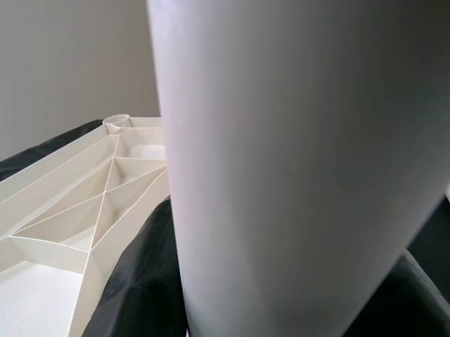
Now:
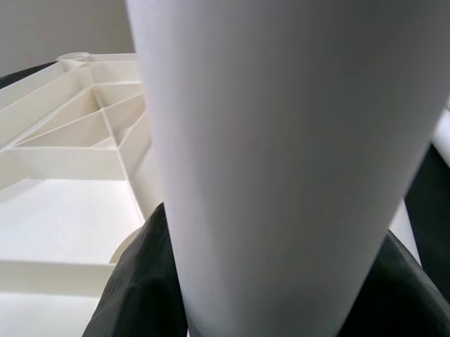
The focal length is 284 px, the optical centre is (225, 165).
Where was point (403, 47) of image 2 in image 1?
out of view
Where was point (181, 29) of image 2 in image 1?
out of view
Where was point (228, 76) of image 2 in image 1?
out of view
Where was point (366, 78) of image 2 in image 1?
out of view
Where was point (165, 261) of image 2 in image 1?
on the gripper
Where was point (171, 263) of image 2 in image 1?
on the gripper
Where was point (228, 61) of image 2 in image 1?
out of view
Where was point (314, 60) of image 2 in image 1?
out of view
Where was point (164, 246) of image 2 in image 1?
on the gripper
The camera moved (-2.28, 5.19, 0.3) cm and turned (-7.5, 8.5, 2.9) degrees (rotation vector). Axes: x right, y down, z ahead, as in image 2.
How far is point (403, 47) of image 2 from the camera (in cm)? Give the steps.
In image 1: out of view, so can't triangulate
Depth by eye ≈ 4.0 cm
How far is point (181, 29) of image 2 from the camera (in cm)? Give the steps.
In image 1: out of view, so can't triangulate
Depth by eye ≈ 4.3 cm
